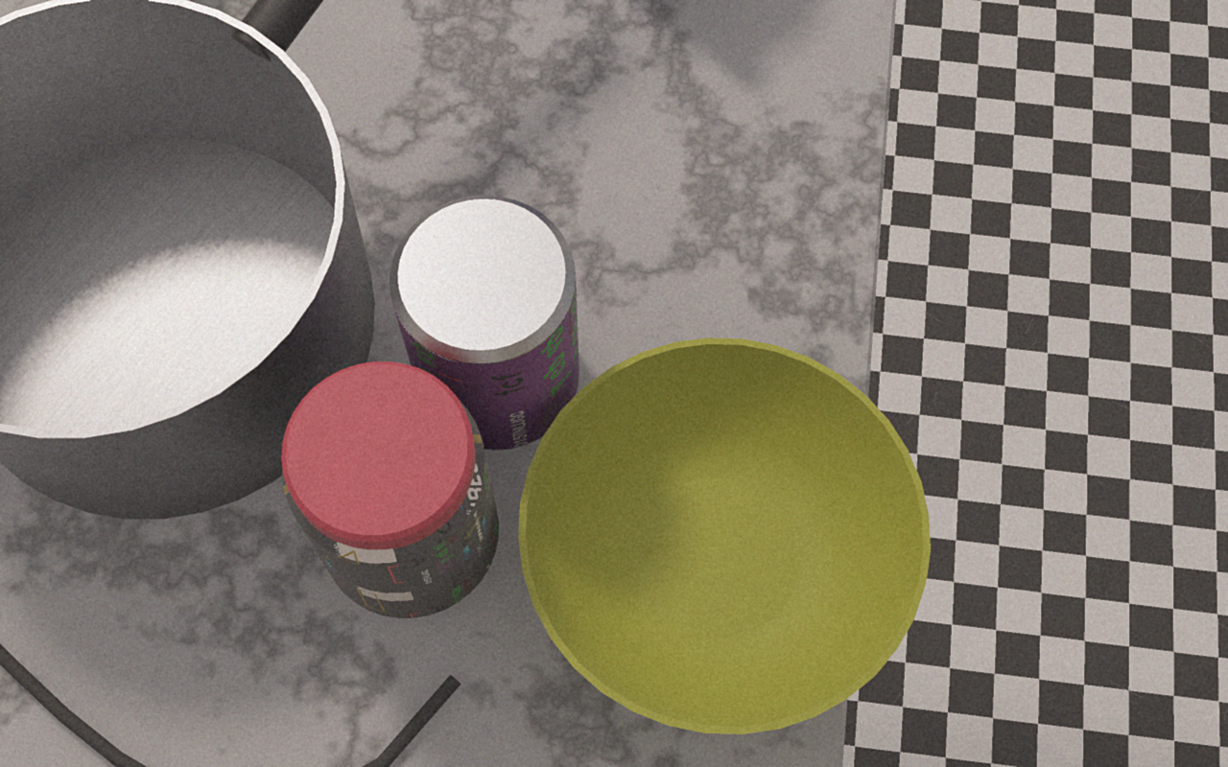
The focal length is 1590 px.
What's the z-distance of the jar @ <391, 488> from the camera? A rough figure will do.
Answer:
About 59 centimetres.
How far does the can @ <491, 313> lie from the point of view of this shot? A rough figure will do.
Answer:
It's about 62 centimetres away.
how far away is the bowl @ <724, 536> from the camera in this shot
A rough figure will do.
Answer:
I'd estimate 70 centimetres.
